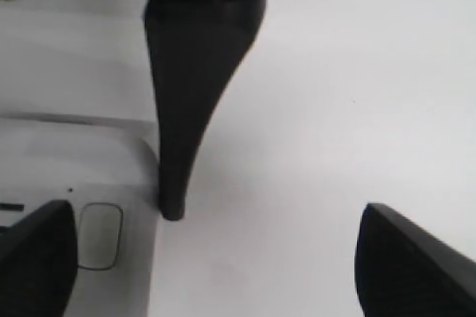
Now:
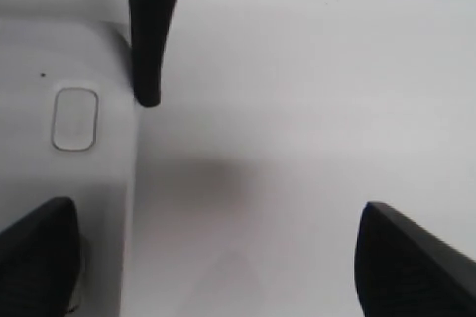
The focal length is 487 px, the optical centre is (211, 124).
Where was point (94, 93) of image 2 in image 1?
[119, 207]
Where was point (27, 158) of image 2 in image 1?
hidden
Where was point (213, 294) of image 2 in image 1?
out of view
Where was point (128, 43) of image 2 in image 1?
[155, 155]
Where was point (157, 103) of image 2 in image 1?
[181, 217]
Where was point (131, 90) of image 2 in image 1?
[156, 204]
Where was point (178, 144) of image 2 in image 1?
[200, 248]
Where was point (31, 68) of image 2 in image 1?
[58, 182]
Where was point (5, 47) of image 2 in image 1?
[34, 160]
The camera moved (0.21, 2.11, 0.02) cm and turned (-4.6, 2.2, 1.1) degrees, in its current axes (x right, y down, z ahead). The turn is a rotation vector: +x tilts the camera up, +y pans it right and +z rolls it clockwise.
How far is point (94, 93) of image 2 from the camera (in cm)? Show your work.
Same point in image 1: (119, 207)
Lens distortion: small
Corrected for the turn = (119, 207) rotated by (4.6, -2.2, -1.1) degrees = (102, 170)
Shift in y = 170 - 93 = 77 px
Pixels from centre = 170 - 124 = 46 px
Depth = (focal length * move down - pixels from centre * move ahead) / shift = (487 * 2.11 - 46 * 0.02) / 77 = (1027.57 - 0.92) / 77 = 1026.65 / 77 = 13.3 cm
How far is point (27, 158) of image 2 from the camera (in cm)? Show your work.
Same point in image 1: hidden, so can't triangulate
Estimated depth ~ 12.7 cm
